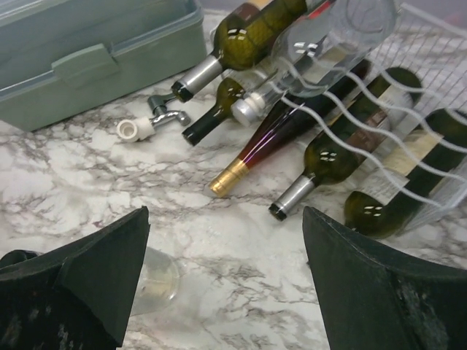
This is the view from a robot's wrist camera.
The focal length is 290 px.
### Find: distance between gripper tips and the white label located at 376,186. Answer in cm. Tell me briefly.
28 cm.

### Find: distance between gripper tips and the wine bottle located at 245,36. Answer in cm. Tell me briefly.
29 cm.

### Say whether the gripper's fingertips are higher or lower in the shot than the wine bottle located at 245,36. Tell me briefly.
In the shot, the gripper's fingertips appear lower than the wine bottle located at 245,36.

